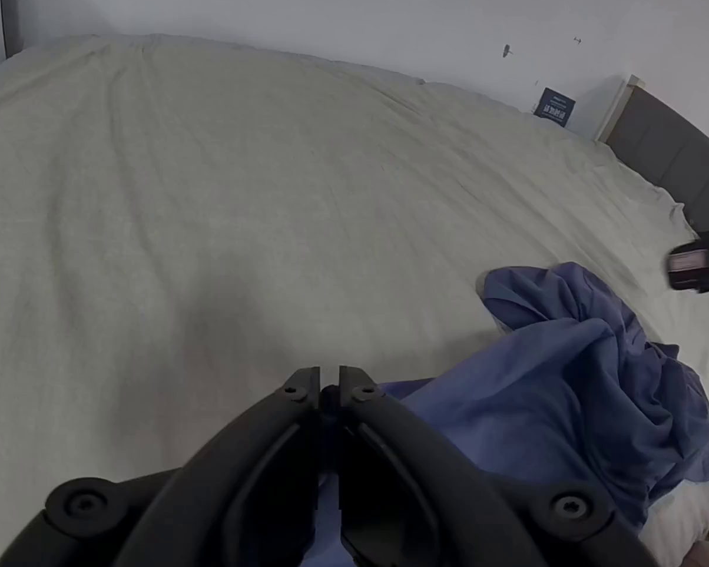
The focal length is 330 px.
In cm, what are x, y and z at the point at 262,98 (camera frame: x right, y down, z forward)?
(-14.5, -29.1, 46.1)

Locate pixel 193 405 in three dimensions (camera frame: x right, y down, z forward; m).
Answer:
(-0.096, 0.079, 0.186)

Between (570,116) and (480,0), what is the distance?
1.985ft

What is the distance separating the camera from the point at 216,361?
207 mm

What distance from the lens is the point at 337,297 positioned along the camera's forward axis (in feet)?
0.878

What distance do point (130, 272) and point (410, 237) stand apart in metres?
0.261

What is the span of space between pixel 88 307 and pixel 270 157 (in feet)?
0.840

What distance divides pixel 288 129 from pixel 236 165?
12.2 centimetres

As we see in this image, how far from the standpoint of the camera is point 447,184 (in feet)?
1.404

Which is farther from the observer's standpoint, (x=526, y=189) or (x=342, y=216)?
(x=526, y=189)

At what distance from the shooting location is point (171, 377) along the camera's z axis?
0.190 metres

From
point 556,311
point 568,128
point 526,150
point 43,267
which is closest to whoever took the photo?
point 43,267

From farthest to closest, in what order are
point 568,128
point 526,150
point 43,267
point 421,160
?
point 568,128, point 526,150, point 421,160, point 43,267

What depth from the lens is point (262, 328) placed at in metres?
0.232

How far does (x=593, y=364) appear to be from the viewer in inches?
9.49

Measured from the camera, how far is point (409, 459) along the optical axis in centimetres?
6.9

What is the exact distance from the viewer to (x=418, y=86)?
29.88 inches

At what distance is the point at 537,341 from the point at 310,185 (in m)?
0.265

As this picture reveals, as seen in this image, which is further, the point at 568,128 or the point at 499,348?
the point at 568,128

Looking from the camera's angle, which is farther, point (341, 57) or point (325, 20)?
point (341, 57)

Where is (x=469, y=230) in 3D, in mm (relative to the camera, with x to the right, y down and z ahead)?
(135, -59, 377)

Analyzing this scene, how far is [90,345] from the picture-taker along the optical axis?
179 millimetres

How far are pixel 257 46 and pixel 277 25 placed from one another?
83mm
